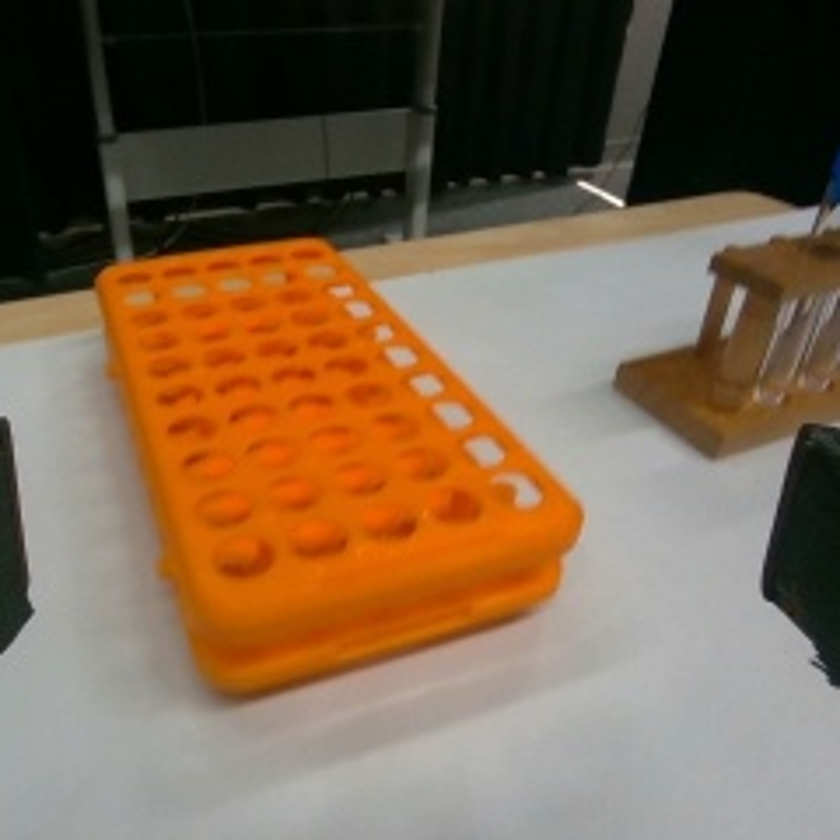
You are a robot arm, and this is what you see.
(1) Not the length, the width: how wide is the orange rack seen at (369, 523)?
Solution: 123 millimetres
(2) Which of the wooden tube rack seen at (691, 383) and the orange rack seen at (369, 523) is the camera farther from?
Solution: the wooden tube rack
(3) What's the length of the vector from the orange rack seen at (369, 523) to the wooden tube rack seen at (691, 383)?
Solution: 210 millimetres
